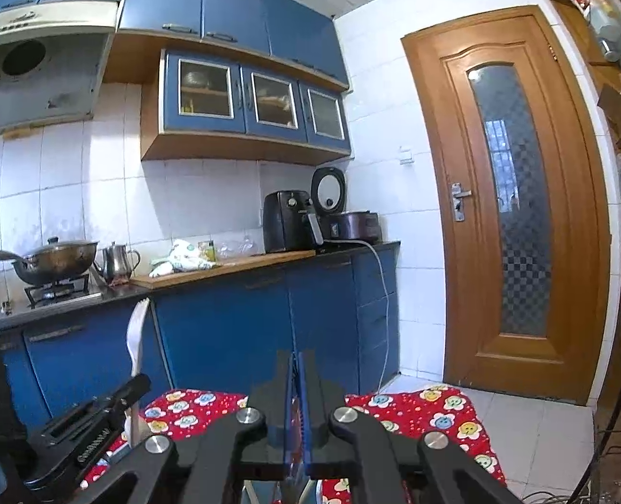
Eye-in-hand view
**Question:** Find the depth of the spot at (145, 182). Measure in meters. Number only.
**Answer:** 1.14

**Question:** Find the depth of the spot at (488, 412). Measure in meters. Number only.
**Answer:** 1.04

**Question:** Find the depth of the spot at (268, 93). Measure in meters. Number only.
**Answer:** 1.25

**Question:** Find the depth of the spot at (419, 287). Measure in meters. Number only.
**Answer:** 1.49

